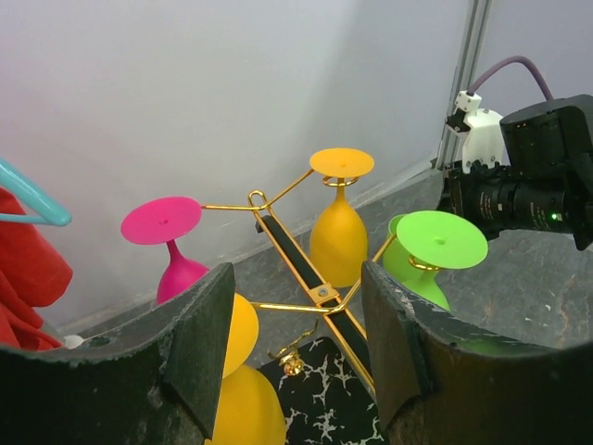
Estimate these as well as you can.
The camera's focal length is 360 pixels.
To bring the tool in line with the red cloth at (35, 275), nudge it left.
The fingertips would come level with the red cloth at (35, 275) after a forward move of 6.5 cm.
